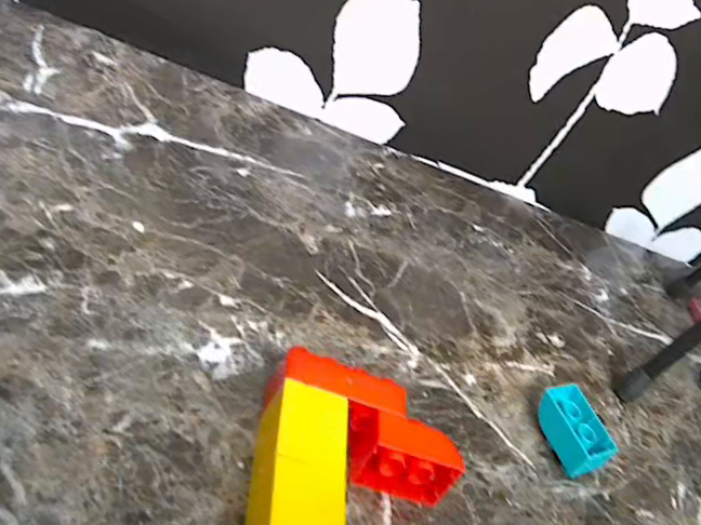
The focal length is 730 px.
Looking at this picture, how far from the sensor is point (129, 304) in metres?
0.375

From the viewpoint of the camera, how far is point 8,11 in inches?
19.28

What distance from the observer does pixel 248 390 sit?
0.371 metres

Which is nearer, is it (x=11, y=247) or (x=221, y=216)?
(x=11, y=247)

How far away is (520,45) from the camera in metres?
0.594

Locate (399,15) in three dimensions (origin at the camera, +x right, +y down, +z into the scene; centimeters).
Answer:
(4.1, -18.4, 56.8)

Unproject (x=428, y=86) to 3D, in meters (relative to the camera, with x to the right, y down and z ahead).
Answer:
(0.069, -0.141, 0.611)

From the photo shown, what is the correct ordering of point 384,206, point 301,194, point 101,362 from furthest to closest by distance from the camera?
point 384,206 → point 301,194 → point 101,362

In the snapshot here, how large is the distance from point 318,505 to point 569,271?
1.239 ft

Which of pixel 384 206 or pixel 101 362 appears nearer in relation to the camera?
pixel 101 362

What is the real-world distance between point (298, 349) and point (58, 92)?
0.220 metres

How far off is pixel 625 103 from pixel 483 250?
21.2cm

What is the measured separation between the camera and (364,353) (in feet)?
1.399

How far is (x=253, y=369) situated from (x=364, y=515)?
87 millimetres

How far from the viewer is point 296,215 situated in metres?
0.485

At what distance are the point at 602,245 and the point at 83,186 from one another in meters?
0.470

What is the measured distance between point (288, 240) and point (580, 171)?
0.353m

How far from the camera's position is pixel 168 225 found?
425mm

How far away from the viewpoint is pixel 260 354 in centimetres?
39.1

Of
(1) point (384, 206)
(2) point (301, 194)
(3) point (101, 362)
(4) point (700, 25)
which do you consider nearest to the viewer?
(3) point (101, 362)

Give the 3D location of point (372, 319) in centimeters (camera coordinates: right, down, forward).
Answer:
(1.6, 3.1, 45.2)

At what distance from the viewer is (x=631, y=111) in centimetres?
64.7

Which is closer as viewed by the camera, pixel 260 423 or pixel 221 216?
pixel 260 423
